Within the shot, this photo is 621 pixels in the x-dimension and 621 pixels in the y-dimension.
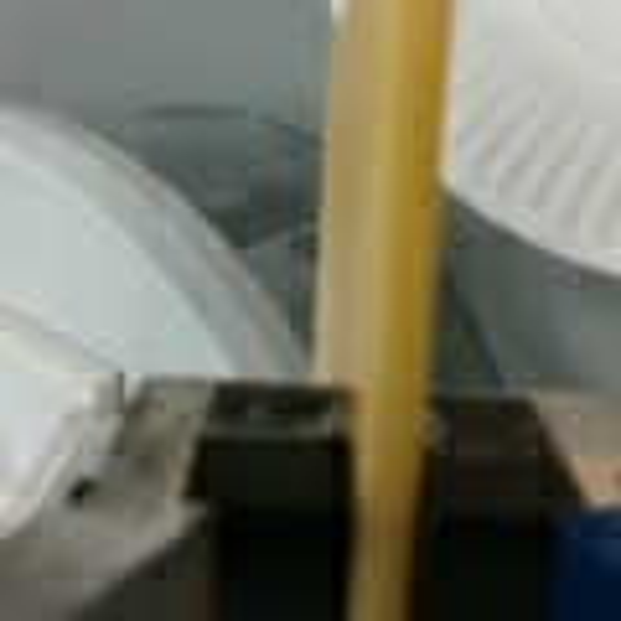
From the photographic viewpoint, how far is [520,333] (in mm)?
229

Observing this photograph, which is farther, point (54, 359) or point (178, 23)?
point (178, 23)

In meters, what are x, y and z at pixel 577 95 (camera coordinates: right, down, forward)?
(0.060, -0.060, 0.197)

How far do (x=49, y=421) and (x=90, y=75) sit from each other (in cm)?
14.5

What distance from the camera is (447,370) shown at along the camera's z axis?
24.4cm

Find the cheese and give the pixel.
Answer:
(385, 261)

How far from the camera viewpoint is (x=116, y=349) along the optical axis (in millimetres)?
200

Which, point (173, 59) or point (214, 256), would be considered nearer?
point (214, 256)

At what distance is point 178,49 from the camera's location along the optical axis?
276 millimetres

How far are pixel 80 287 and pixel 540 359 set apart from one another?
0.424ft

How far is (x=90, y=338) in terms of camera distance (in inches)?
8.09

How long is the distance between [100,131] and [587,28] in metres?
0.18

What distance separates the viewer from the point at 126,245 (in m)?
0.17

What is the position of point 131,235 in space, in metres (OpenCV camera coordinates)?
(-0.045, -0.022, 0.173)

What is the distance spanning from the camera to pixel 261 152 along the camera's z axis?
0.26 m

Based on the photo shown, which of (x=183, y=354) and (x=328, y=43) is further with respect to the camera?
(x=328, y=43)

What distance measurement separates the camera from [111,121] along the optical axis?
29.9 cm
